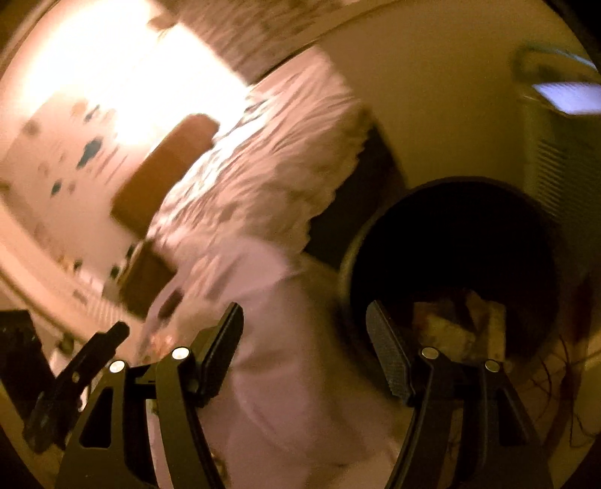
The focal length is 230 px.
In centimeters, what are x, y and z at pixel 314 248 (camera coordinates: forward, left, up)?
(63.4, -3.3, 0.9)

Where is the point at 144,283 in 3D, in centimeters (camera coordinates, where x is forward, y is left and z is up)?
(175.1, 142.8, -28.9)

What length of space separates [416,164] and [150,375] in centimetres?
57.8

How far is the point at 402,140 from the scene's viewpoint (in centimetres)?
43.3

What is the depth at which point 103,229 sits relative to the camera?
5.567 ft

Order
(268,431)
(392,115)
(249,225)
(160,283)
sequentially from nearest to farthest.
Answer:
(268,431)
(392,115)
(249,225)
(160,283)

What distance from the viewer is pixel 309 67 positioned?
4.112 feet

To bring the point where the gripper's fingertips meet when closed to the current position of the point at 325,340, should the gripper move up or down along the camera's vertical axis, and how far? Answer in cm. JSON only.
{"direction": "down", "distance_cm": 4.2}

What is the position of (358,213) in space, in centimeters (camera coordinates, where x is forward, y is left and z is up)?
(77.7, -19.3, 12.9)

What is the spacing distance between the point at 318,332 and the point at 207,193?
1.297 metres

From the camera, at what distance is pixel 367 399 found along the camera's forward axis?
16.4 centimetres

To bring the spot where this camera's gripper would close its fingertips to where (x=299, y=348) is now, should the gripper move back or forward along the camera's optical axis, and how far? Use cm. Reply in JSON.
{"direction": "forward", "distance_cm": 5.1}

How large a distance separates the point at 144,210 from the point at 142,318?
41.57 inches

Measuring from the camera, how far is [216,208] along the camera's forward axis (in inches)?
32.13

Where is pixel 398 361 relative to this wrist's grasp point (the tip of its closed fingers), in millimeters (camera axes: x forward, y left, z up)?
(-56, -34, -4)

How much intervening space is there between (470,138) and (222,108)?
258.4 centimetres

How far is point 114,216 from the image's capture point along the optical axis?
5.660ft

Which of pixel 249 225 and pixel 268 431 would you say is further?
pixel 249 225

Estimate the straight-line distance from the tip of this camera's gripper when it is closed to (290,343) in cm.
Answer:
7.0

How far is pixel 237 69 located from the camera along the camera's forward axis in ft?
5.133

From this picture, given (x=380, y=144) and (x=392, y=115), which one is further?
(x=380, y=144)

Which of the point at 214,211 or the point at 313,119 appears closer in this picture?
the point at 313,119

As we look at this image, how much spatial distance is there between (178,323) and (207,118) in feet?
9.128

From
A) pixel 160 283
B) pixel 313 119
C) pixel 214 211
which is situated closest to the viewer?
pixel 313 119

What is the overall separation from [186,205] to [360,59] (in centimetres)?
150.5

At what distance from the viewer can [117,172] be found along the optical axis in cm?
175.2

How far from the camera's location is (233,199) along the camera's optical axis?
69.0 cm
